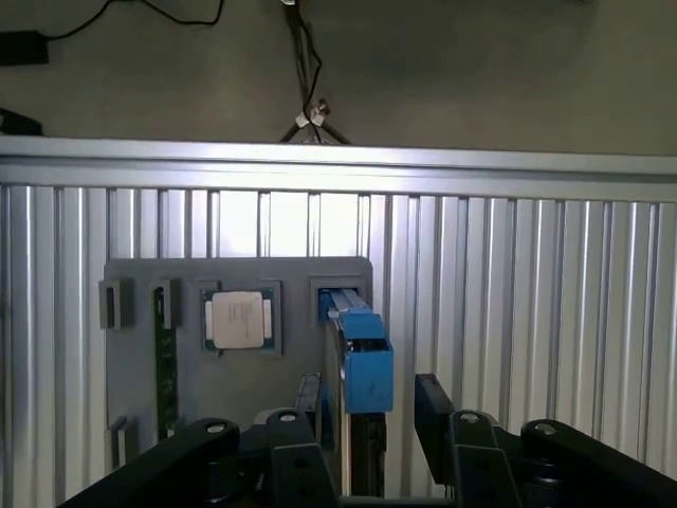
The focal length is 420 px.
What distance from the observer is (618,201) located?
339mm

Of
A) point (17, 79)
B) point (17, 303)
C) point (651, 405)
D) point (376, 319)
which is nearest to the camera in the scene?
point (376, 319)

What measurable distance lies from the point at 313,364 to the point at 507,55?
116.5 cm

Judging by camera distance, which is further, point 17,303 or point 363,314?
point 17,303

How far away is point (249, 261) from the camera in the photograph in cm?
32.1

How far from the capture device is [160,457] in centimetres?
8.7

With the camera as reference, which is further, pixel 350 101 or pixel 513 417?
pixel 350 101

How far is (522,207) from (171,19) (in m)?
1.161

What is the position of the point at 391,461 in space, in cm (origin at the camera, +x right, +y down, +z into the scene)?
(4.4, 16.6, 33.8)

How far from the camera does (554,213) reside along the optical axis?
33.7 cm

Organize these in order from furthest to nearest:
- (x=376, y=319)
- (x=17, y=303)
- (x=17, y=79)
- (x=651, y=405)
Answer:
(x=17, y=79) > (x=651, y=405) > (x=17, y=303) > (x=376, y=319)

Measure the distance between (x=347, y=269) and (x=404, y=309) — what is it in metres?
0.057

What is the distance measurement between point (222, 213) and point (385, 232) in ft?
0.423

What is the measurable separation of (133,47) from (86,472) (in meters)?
1.142

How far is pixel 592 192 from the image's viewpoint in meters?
0.336

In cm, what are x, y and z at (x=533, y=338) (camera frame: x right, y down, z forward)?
(16.0, 6.5, 33.8)

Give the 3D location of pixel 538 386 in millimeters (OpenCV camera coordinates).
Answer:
(165, 105, 339)

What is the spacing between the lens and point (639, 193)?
338 mm

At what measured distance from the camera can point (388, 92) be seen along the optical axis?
1.141 metres

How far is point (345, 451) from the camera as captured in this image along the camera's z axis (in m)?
0.179

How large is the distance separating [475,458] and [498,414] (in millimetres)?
289

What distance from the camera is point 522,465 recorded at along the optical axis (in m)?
0.096

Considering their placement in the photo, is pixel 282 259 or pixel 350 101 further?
pixel 350 101
